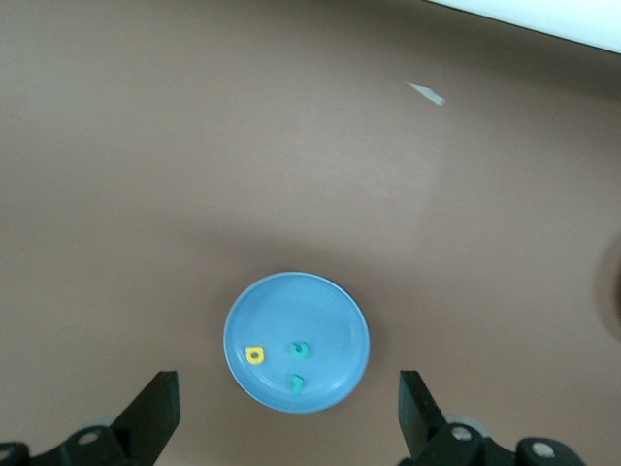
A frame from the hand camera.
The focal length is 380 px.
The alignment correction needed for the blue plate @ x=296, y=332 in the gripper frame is 1 cm to the left and 10 cm down.
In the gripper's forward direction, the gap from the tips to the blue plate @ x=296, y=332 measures 36 cm.
